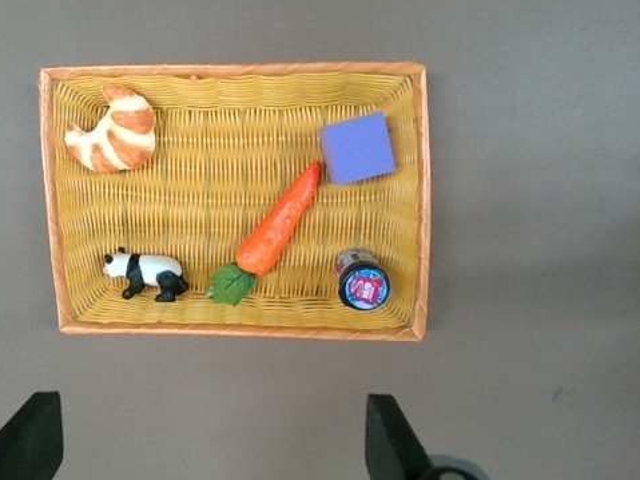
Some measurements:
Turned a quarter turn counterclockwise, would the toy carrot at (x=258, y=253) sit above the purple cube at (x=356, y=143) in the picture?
No.
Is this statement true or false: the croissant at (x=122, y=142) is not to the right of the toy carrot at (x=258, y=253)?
True.
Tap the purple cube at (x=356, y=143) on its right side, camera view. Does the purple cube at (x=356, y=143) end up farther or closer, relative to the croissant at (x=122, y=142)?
Closer.
